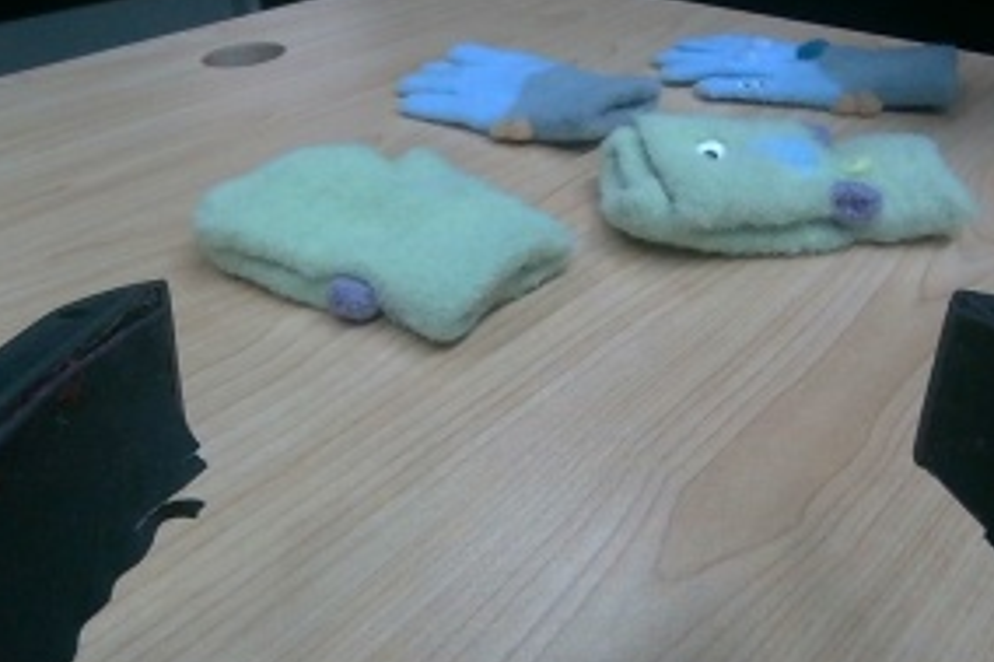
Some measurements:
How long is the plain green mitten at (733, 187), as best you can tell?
0.117 metres
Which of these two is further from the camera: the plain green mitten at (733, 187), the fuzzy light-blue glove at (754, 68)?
the fuzzy light-blue glove
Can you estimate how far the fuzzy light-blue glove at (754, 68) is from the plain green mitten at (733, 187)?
0.157 metres
